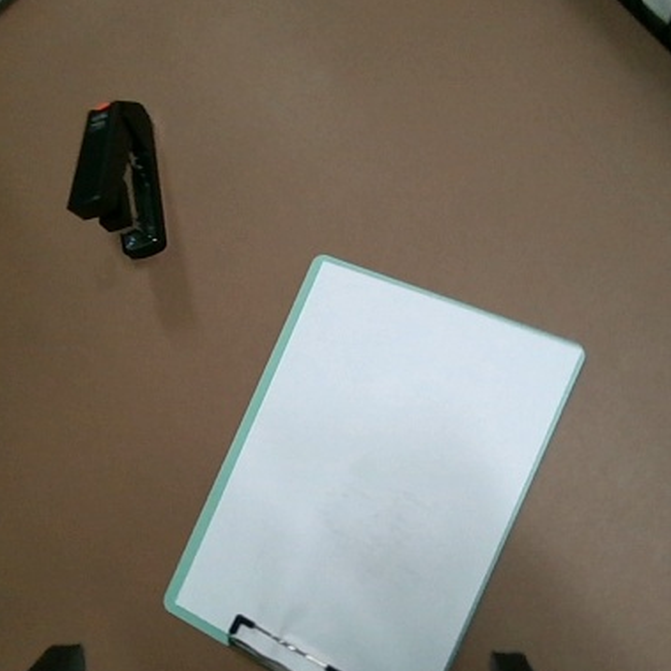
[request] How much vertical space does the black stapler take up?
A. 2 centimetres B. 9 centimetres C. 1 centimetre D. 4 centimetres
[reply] B
